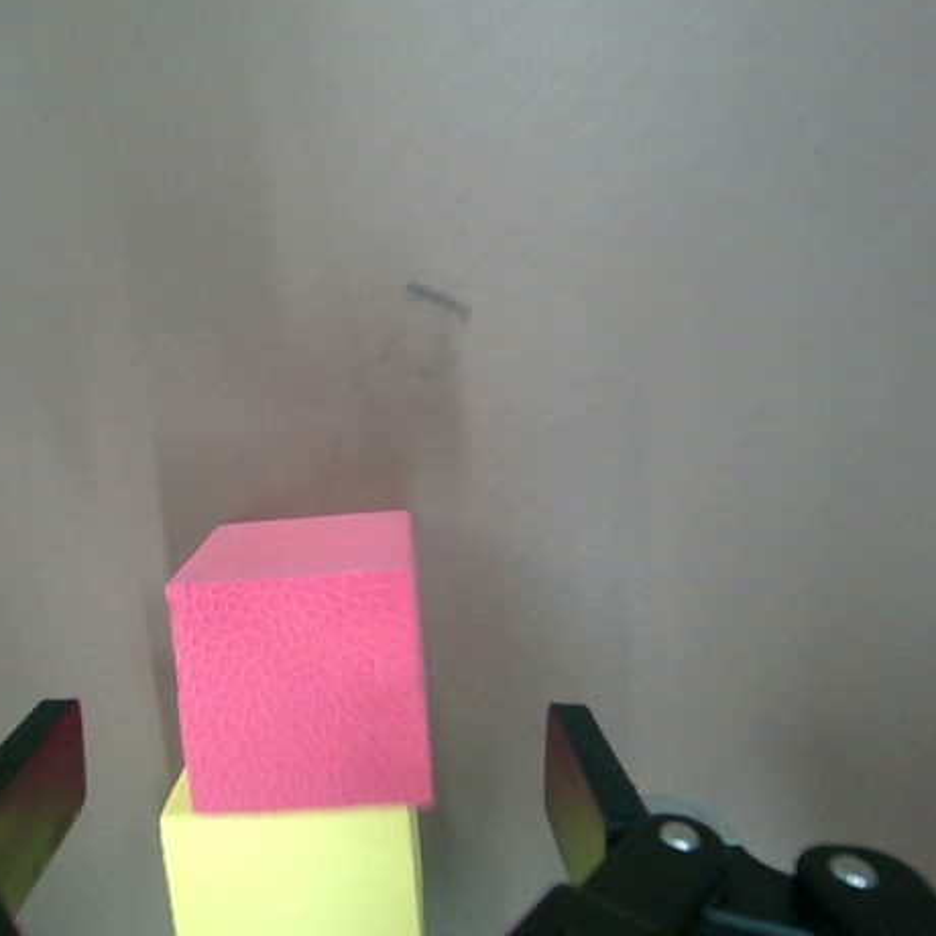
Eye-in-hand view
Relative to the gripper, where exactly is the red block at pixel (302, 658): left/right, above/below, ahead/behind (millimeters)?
Left: 4 mm, up: 15 mm, forward: 17 mm.
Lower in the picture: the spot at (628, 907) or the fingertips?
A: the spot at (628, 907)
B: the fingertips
A
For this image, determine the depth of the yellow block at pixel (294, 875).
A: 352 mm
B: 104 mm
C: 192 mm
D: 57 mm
C
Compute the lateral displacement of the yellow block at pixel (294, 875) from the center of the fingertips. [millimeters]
Left: 7 mm.
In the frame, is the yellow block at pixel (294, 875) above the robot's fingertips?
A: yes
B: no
B
